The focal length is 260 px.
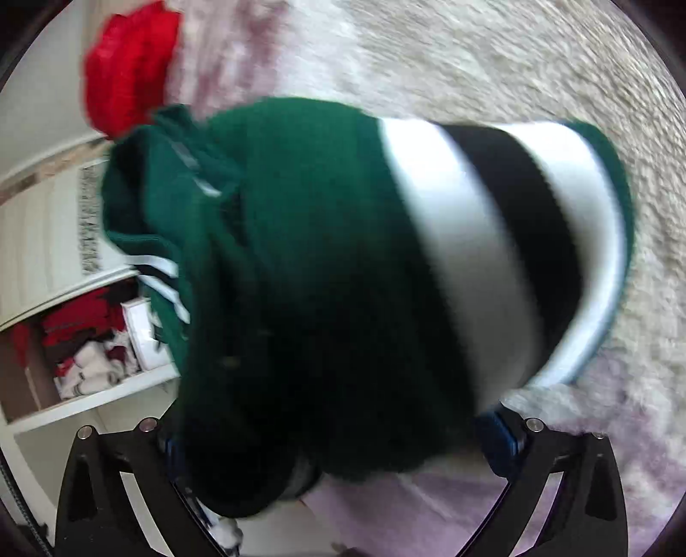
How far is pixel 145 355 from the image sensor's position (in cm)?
141.7

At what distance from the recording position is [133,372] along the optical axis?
1.34m

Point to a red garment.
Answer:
(129,65)
